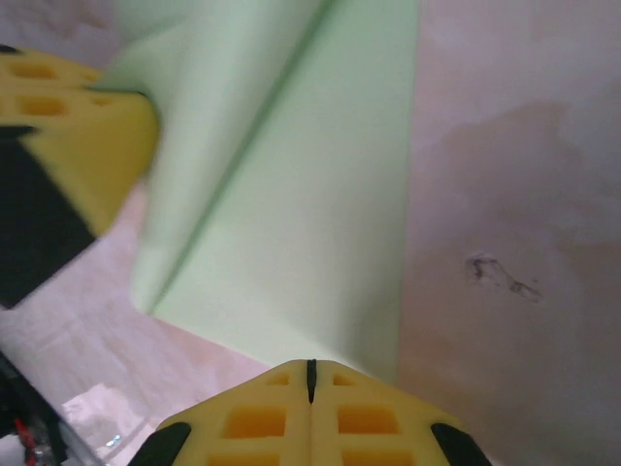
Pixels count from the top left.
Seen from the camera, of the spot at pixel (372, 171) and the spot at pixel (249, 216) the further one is the spot at pixel (249, 216).
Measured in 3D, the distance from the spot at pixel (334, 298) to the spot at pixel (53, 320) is 9 inches.
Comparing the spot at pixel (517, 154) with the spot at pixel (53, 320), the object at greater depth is the spot at pixel (53, 320).
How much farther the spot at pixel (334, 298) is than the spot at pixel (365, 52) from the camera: 1 inch.
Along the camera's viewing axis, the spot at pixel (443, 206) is 3 inches out.
